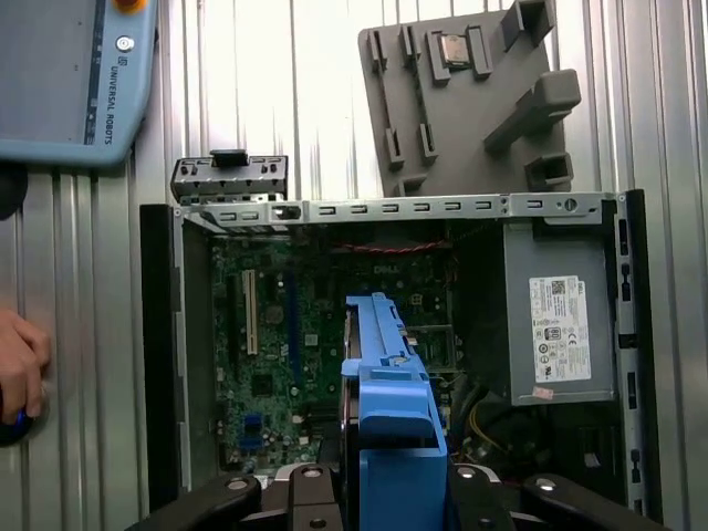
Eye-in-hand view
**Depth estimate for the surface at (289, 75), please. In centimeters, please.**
That's 48.1cm.

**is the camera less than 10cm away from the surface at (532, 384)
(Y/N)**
N

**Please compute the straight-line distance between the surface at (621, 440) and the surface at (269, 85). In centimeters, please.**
It's about 46.7cm.

